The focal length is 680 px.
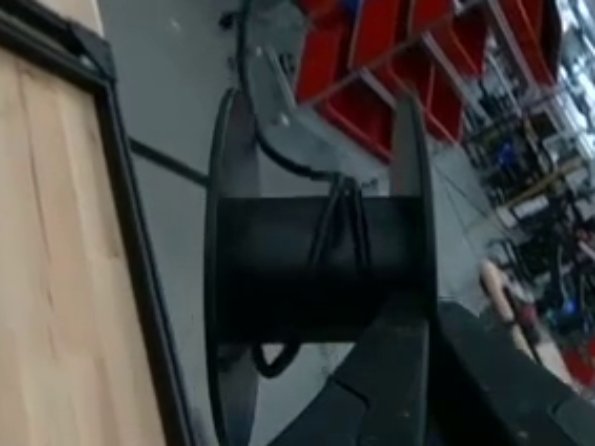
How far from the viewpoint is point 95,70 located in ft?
2.520

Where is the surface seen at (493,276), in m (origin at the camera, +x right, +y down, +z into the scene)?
(0.718, 0.196, 2.431)

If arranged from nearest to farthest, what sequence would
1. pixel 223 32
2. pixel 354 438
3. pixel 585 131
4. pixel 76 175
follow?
pixel 354 438 < pixel 76 175 < pixel 223 32 < pixel 585 131

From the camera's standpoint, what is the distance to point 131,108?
2.429 m

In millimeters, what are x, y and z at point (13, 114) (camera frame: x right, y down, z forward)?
(-258, -100, 649)

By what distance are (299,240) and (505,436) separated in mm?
67

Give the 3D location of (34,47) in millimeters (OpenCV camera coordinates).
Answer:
(-258, -174, 698)

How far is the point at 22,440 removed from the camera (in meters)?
0.493

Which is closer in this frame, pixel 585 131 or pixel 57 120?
pixel 57 120

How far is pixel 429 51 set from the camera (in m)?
3.205

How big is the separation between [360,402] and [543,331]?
8.824 feet

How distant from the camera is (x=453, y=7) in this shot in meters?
2.981

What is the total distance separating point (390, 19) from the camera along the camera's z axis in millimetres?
3186

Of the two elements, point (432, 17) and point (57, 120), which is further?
point (432, 17)

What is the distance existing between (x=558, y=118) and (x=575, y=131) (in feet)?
0.478

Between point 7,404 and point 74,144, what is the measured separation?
29.3cm

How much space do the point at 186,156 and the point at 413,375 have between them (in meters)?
2.575

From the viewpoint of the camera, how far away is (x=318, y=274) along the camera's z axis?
0.408 ft

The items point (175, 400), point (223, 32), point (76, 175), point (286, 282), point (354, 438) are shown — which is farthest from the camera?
point (223, 32)

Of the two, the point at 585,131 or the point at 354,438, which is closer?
the point at 354,438

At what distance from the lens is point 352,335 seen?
12.7 cm

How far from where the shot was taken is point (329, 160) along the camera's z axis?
391.3cm

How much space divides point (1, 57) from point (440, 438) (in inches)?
26.72
